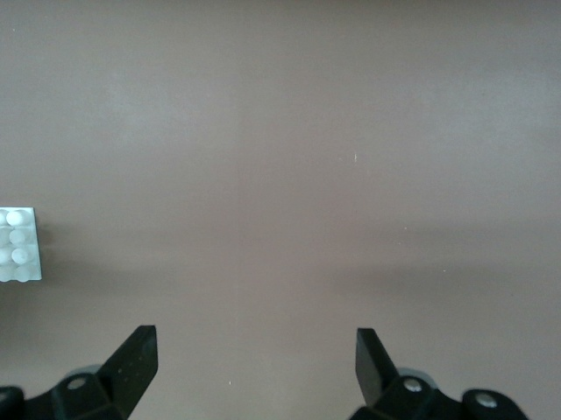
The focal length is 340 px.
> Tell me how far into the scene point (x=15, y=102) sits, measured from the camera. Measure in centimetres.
Around 54 cm.
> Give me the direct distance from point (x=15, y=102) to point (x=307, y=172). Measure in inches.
Around 19 in.
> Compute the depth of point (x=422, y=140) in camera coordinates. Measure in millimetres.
Around 541 mm.
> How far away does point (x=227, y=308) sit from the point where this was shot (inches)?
Around 23 in.
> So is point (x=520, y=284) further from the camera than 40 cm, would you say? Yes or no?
Yes.
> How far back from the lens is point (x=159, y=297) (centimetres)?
Around 59 cm.
